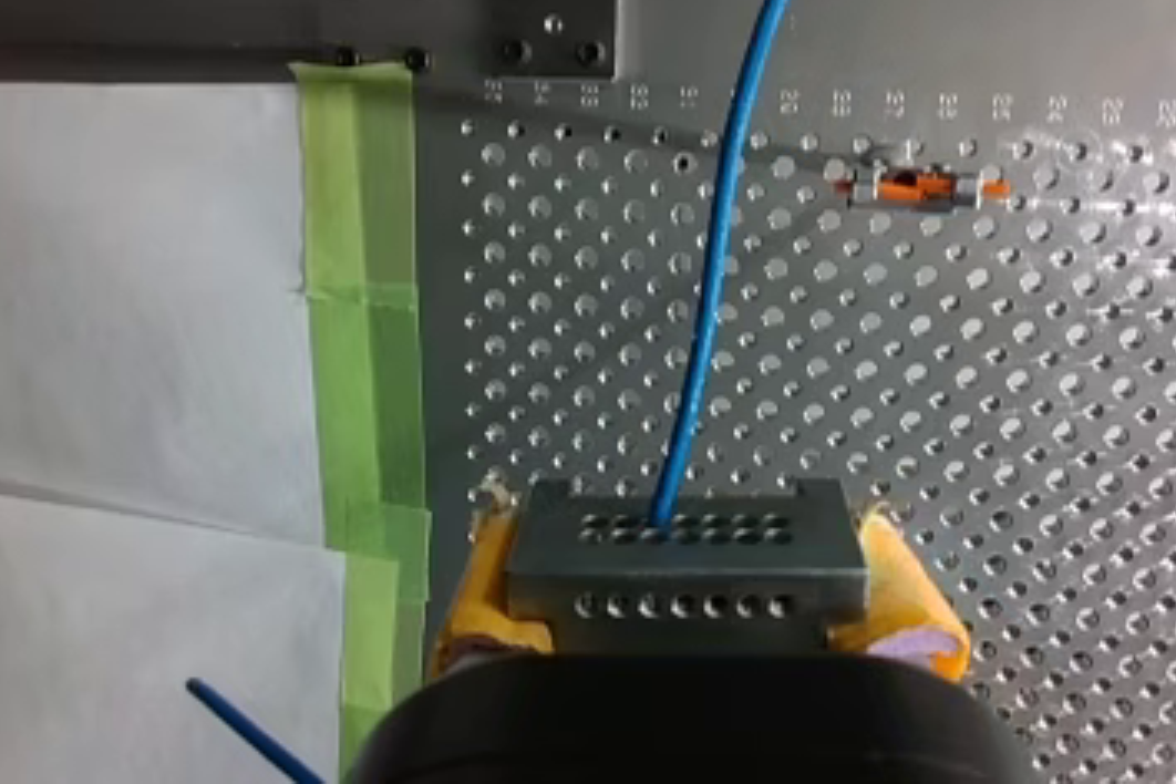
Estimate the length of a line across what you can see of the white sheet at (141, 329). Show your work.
Actual span ≈ 19.6 cm
Edge pixels: (141, 88), (141, 509)
Span in the image = 509 - 88 = 421 px
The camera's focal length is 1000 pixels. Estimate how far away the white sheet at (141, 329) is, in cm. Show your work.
Distance from the camera = focal length × actual span / span in the image = 1000 × 19.6 / 421 = 46.6 cm
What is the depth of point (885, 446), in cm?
42.3
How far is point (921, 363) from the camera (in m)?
0.41
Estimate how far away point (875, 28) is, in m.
0.38
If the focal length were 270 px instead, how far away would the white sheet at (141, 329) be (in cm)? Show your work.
Distance from the camera = focal length × actual span / span in the image = 270 × 19.6 / 421 = 12.6 cm
